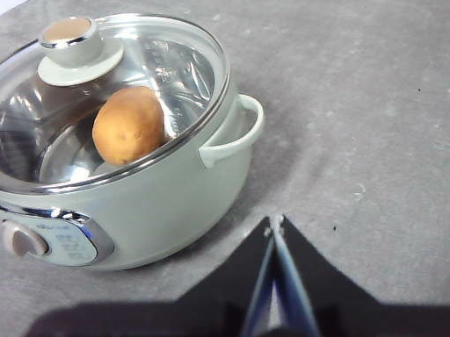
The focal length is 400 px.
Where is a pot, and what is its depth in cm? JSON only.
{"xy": [68, 208], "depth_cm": 29.2}
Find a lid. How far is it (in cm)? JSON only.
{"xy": [42, 151], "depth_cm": 41.4}
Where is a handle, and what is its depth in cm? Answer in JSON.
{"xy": [210, 153], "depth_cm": 31.6}
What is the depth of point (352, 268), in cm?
36.0
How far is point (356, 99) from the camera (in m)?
0.518
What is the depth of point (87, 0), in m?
0.804
